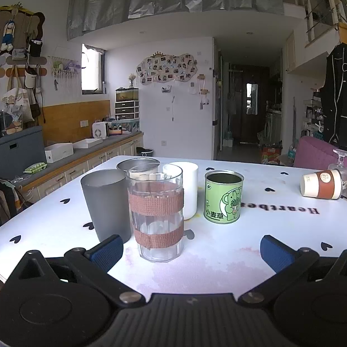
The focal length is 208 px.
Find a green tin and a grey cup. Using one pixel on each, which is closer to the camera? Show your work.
Green tin: at (224, 196), depth ≈ 34.8 cm
Grey cup: at (107, 205), depth ≈ 26.8 cm
Depths: 26.8 < 34.8
Answer: grey cup
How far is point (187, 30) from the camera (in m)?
1.989
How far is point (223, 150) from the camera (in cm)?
387.2
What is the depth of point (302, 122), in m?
2.141
